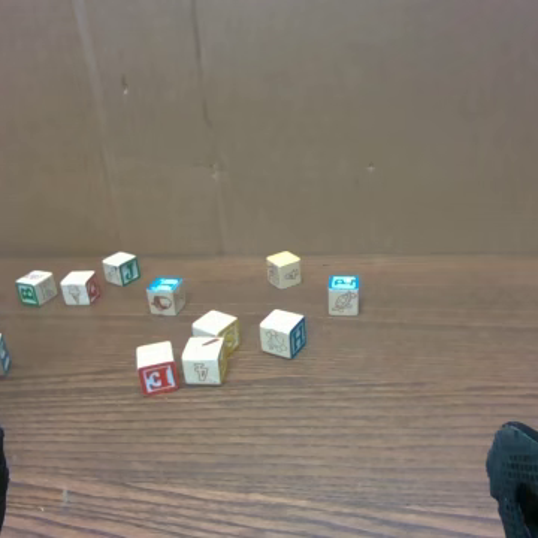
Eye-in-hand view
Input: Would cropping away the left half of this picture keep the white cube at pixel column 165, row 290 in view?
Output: no
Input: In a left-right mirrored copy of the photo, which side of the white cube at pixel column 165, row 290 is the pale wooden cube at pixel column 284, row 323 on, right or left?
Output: left
